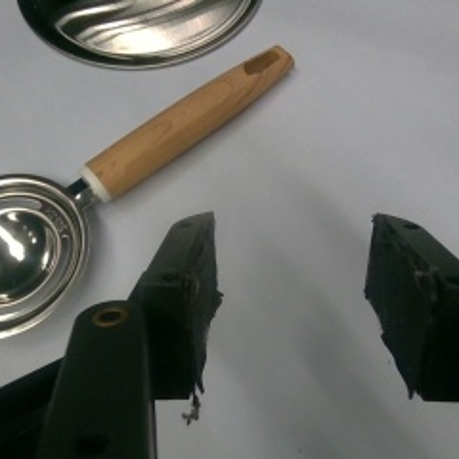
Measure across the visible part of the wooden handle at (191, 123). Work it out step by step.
Real size ≈ 2.1 cm
Endpoints: (176, 101), (202, 139)
Apparent size = sqrt((202 - 176)^2 + (139 - 101)^2) = 46 px
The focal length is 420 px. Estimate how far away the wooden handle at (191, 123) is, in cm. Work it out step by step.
Depth = focal length * real size / apparent size = 420 * 2.1 / 46 = 19.2 cm
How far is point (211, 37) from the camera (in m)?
0.231
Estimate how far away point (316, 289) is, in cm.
18.4
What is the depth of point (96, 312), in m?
0.072
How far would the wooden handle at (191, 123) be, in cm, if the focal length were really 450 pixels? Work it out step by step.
Depth = focal length * real size / apparent size = 450 * 2.1 / 46 = 20.5 cm
